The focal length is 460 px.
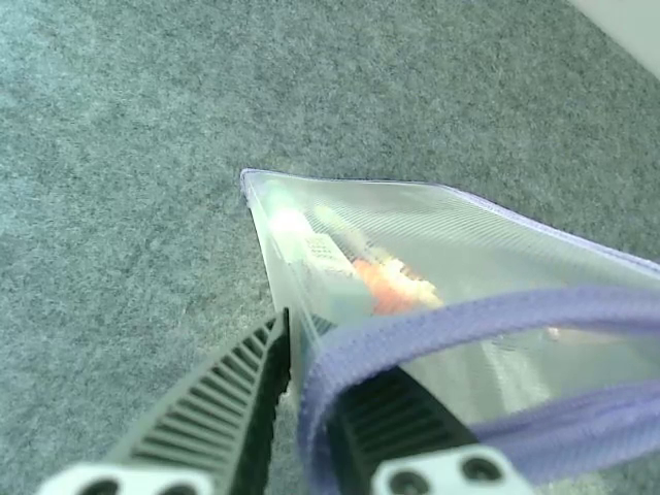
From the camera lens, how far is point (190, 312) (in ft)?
0.87

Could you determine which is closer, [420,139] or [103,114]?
[103,114]

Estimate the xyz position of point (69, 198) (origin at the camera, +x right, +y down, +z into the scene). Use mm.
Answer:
(-141, -27, 255)

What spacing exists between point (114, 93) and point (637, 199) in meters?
0.39

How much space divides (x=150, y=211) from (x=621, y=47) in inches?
15.60

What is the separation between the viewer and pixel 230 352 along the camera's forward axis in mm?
116

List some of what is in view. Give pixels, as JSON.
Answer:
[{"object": "pouch", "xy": [464, 248]}]

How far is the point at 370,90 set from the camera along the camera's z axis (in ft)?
1.04

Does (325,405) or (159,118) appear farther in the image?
(159,118)

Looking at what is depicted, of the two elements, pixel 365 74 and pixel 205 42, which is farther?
pixel 365 74

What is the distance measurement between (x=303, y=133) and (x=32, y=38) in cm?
16.0

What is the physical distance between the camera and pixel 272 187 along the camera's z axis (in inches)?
10.88

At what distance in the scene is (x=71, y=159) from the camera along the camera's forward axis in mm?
257

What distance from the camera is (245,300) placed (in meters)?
0.28

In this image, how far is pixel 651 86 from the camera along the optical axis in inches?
15.51

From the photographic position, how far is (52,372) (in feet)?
0.80

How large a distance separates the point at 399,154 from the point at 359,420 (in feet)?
0.81

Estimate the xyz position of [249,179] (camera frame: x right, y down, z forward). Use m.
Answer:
(-0.048, -0.041, 0.281)
